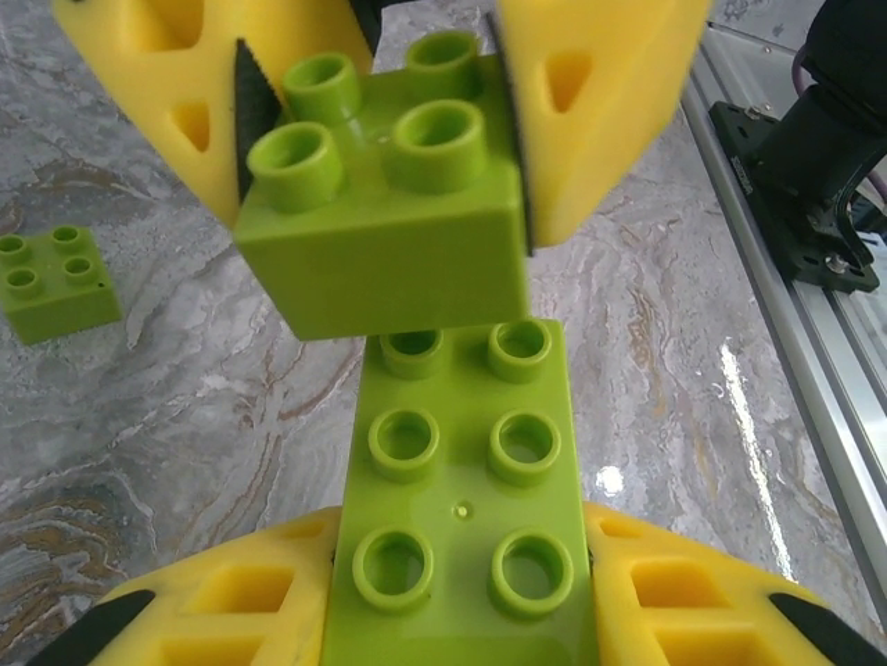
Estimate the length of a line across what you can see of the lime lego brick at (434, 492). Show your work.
True size: about 3.0 cm
Endpoints: (345, 492), (580, 492)
Apparent size = 580 - 345 = 235 px
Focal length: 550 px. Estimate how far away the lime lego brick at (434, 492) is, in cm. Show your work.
Depth = focal length * true size / apparent size = 550 * 3.0 / 235 = 7.0 cm
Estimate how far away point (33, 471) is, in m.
0.164
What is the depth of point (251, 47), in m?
0.066
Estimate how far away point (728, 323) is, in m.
0.296
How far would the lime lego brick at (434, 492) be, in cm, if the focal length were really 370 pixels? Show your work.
Depth = focal length * true size / apparent size = 370 * 3.0 / 235 = 4.7 cm
